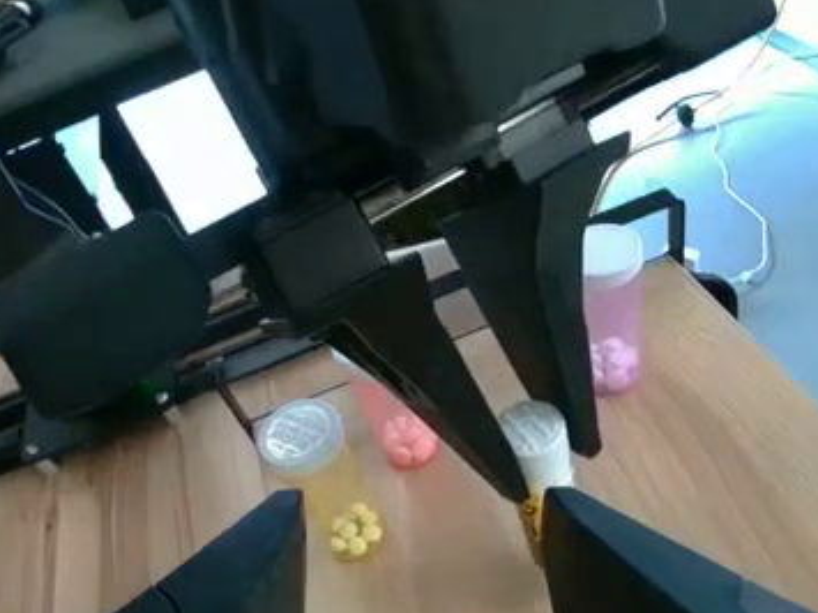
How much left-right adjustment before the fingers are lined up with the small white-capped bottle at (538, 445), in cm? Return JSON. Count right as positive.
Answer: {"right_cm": 3.3}
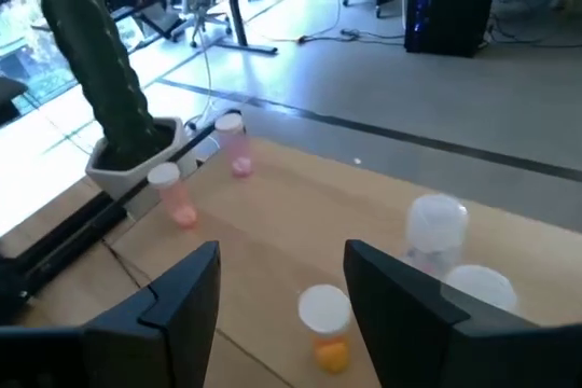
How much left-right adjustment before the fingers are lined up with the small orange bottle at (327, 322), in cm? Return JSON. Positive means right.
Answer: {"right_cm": 2.5}
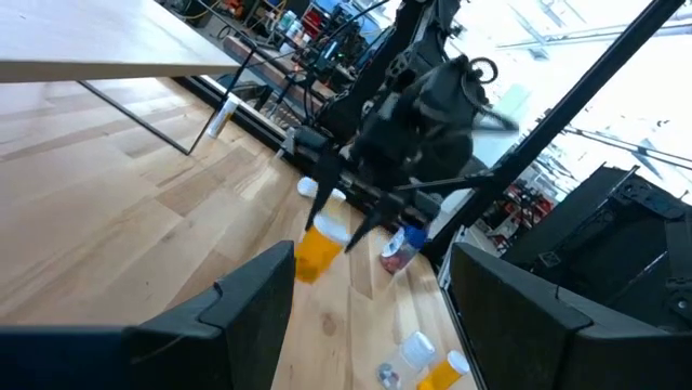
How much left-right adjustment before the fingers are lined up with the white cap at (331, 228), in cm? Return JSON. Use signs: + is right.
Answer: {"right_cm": -2.9}
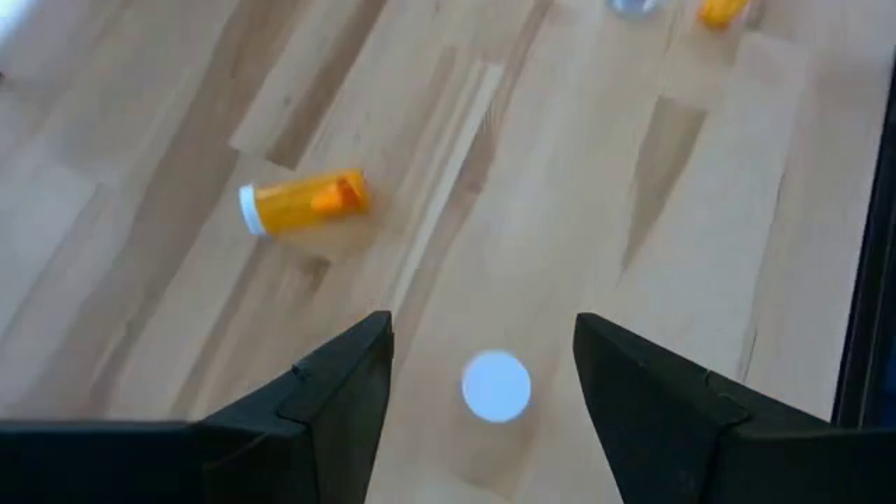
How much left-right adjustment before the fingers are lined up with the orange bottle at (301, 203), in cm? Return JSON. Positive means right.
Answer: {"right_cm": -8.9}
